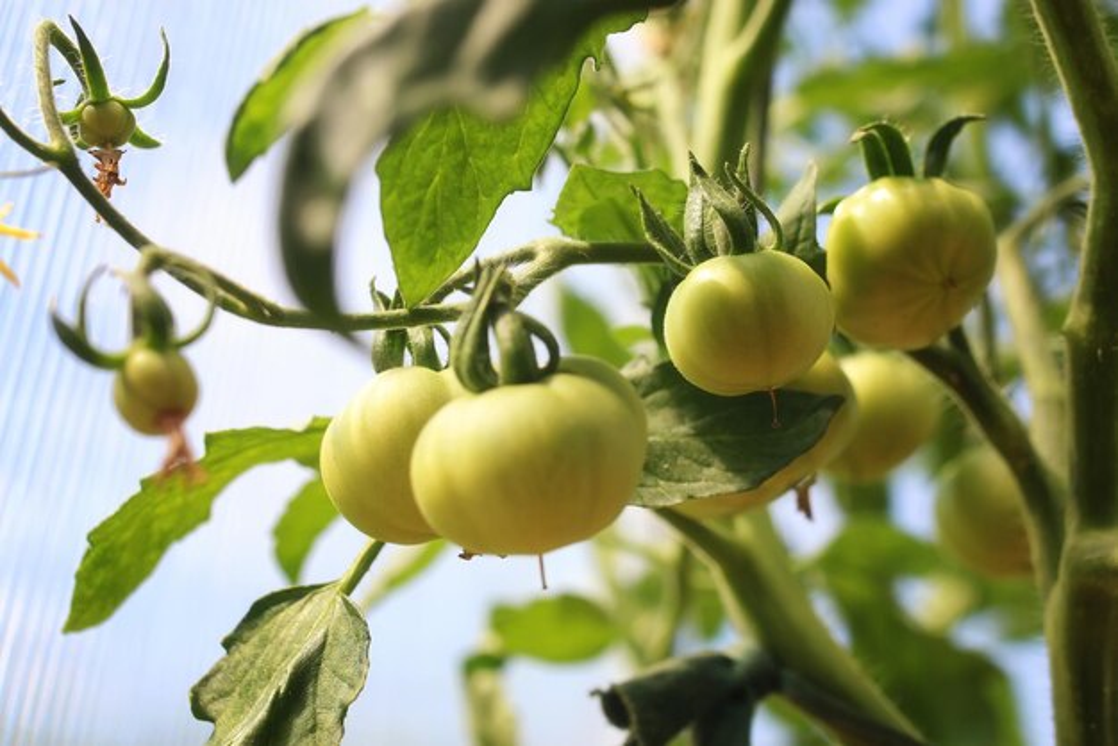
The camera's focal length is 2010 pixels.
how long the green tomato at 533,461 is? (in inches) No need to be exact. Write numbers in words. -> two inches
Can I get the width of the tomato calyx at 506,336? (in inches) No need to be exact. Write numbers in words. -> one inch
Which is closest to the camera between the green leaf at 467,172 and the green tomato at 533,461? -> the green tomato
Estimate the camera's range to the small green tomato at 383,452. (in inches) No need to be exact. Write numbers in words. -> eighteen inches
